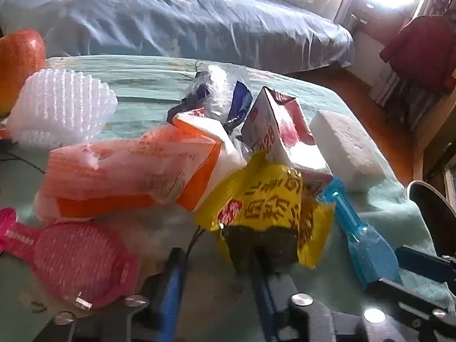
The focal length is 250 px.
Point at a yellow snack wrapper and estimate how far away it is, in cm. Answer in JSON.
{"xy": [263, 198], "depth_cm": 11.1}
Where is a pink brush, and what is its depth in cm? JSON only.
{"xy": [84, 263], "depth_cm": 11.2}
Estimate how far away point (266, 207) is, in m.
0.108
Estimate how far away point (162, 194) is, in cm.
12.8
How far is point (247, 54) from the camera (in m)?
0.605
